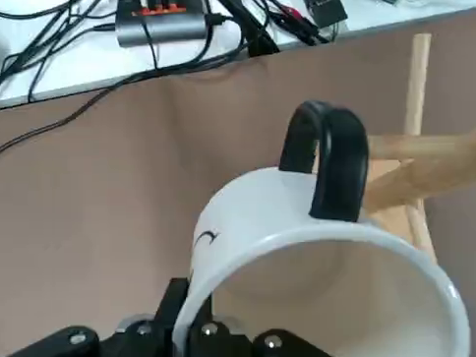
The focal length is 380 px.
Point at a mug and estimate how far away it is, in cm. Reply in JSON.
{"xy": [289, 257], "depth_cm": 19.0}
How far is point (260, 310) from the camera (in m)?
0.193
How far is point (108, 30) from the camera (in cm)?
41.7
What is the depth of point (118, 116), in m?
0.397
